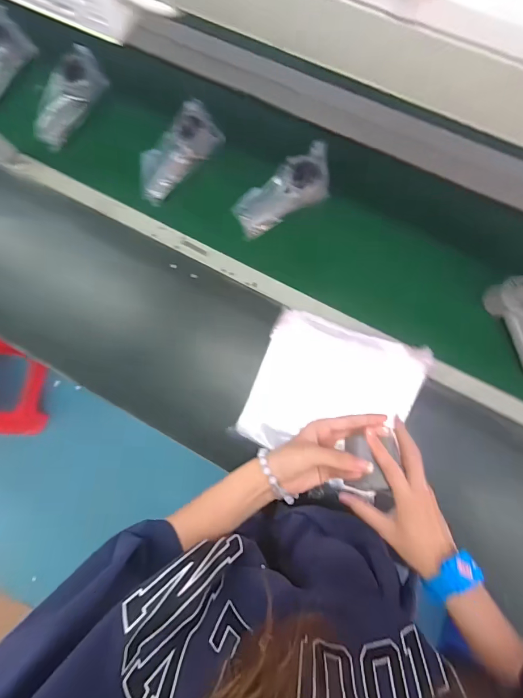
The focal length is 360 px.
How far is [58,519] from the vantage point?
1.447 meters

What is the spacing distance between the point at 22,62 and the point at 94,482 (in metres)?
1.384

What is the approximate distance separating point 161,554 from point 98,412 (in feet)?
3.972

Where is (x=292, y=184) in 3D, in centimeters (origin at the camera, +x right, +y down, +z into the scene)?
(5.4, -28.6, 63.0)

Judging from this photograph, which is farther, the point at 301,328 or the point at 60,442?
the point at 60,442

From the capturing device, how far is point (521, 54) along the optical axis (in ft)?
0.500

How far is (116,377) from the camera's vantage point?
0.899 m

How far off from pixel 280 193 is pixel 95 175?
0.438m

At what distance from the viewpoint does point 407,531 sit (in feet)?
1.254

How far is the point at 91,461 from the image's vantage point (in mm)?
1481

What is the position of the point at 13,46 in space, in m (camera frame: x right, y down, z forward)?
(-0.490, -0.597, 0.719)

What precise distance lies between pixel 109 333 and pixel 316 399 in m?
0.537

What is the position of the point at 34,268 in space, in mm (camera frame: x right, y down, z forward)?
(-481, -171, 770)

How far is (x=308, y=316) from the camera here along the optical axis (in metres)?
0.632

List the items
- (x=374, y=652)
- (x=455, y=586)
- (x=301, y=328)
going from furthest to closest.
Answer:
(x=301, y=328) → (x=455, y=586) → (x=374, y=652)

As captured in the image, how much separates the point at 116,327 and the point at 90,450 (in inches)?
32.11

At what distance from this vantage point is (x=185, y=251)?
68.0 centimetres

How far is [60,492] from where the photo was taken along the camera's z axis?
145.4 cm

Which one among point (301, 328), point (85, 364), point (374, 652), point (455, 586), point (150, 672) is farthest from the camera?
point (85, 364)

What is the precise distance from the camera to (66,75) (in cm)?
66.8

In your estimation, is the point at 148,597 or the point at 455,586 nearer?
the point at 148,597

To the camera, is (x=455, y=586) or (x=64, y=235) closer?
(x=455, y=586)

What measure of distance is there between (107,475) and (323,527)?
4.213 ft
